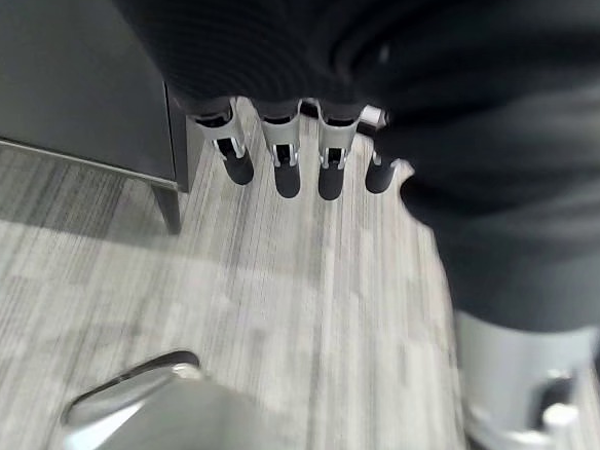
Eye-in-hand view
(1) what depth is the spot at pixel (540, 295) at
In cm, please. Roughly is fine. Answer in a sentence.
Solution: From the viewpoint of this photo, the spot at pixel (540, 295) is 6 centimeters away.
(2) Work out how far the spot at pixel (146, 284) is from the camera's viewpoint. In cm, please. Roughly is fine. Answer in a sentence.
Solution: Seen from the camera, the spot at pixel (146, 284) lies at a depth of 54 centimeters.
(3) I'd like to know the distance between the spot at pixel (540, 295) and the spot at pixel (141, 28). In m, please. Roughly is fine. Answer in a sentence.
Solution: Between the spot at pixel (540, 295) and the spot at pixel (141, 28), the distance is 0.10 meters.
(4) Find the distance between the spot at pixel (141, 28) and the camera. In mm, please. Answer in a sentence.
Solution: From the viewpoint of this photo, the spot at pixel (141, 28) is 73 millimeters away.
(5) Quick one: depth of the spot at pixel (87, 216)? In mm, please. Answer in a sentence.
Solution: The spot at pixel (87, 216) has a depth from the camera of 553 millimeters.
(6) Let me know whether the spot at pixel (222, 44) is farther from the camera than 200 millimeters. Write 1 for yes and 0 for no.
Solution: 0
